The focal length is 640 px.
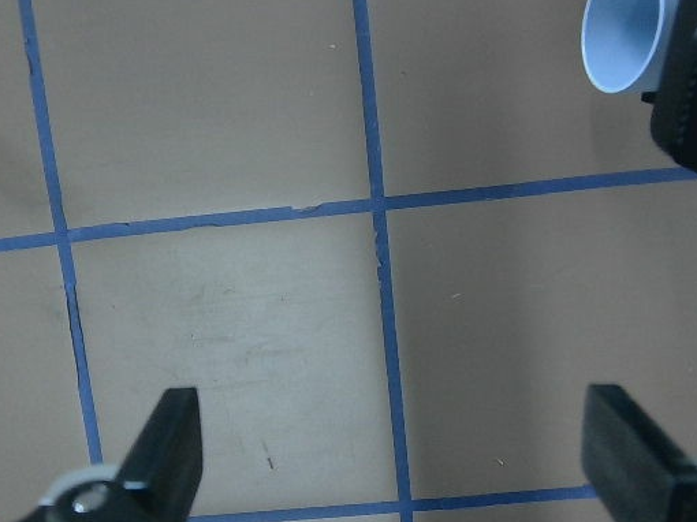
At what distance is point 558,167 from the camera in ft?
1.500

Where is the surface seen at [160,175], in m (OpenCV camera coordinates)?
(-0.138, -0.063, 0.468)

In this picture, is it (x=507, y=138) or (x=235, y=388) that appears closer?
(x=507, y=138)

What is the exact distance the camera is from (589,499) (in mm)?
496

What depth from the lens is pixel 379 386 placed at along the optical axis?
0.487 metres

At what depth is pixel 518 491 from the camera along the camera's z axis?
497mm

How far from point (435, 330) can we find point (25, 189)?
0.323 meters

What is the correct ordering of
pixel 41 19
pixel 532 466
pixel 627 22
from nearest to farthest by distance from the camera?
pixel 627 22 < pixel 41 19 < pixel 532 466

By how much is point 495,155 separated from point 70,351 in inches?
13.87

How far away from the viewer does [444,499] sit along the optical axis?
0.500m

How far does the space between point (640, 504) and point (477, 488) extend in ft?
1.327

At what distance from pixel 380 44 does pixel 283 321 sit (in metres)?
0.214

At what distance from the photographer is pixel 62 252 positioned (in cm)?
47.9

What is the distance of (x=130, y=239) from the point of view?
476 millimetres

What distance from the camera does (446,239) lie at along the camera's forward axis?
0.468m

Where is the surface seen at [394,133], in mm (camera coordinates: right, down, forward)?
(33, -92, 458)

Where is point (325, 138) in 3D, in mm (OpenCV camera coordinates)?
(-16, -88, 460)

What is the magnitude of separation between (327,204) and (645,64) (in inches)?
8.86

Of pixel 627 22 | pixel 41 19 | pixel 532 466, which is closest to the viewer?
pixel 627 22

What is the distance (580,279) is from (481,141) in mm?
124

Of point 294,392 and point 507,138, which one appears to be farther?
point 294,392

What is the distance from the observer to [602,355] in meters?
0.478

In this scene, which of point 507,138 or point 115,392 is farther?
point 115,392
